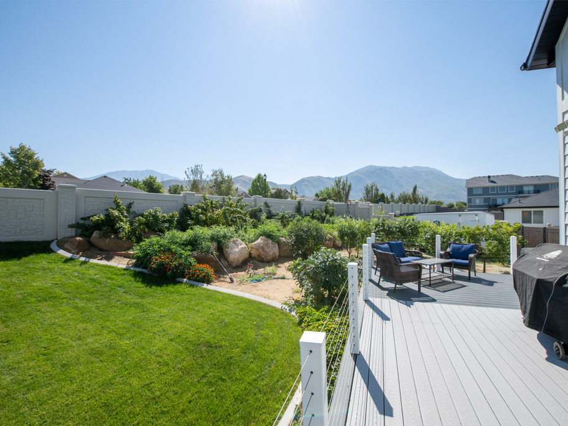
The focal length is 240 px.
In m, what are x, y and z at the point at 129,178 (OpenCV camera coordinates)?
(-22.11, -4.97, 35.95)

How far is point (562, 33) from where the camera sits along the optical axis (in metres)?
3.89

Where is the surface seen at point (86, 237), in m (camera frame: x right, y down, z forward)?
(-6.50, 0.83, 8.34)

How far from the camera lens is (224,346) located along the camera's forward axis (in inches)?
155

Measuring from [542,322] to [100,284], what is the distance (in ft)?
25.5

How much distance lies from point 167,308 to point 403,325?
4447 mm

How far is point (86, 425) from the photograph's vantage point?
8.33ft

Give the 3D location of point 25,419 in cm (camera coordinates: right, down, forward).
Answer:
(-259, 208, 256)

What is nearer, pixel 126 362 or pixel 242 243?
pixel 126 362

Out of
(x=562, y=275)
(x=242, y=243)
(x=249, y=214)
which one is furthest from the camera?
(x=249, y=214)

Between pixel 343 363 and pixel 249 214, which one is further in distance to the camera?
pixel 249 214

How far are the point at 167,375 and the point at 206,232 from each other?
611 cm

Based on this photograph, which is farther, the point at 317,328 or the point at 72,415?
the point at 317,328

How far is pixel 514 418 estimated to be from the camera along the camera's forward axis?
6.11 feet

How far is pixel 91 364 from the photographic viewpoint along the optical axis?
3.33m

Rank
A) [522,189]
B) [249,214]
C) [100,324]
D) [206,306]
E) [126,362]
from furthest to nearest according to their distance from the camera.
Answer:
1. [522,189]
2. [249,214]
3. [206,306]
4. [100,324]
5. [126,362]

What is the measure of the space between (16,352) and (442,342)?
19.0 feet

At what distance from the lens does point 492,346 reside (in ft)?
9.75

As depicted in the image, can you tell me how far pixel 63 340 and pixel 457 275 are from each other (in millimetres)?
8771

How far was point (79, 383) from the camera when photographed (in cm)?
303

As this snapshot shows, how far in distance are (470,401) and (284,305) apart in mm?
3838

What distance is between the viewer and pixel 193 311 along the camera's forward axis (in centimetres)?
487

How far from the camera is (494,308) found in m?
4.19
